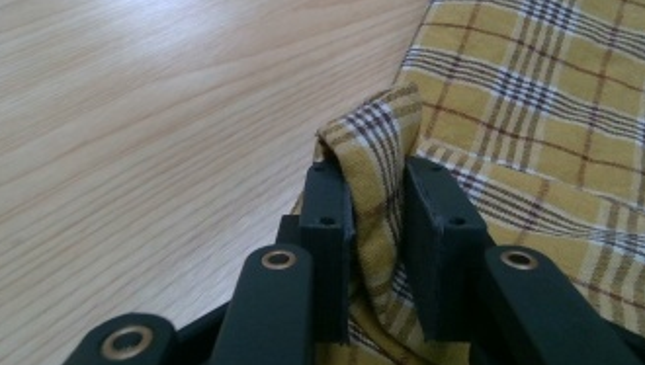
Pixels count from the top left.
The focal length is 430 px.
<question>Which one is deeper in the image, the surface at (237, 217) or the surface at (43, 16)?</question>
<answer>I'd go with the surface at (43, 16).</answer>
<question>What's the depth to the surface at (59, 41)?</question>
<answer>Somewhere near 0.150 m.</answer>
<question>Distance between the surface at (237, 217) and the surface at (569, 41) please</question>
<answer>Roughly 0.135 m in a straight line.</answer>
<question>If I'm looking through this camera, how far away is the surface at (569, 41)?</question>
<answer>0.152 m or so.</answer>
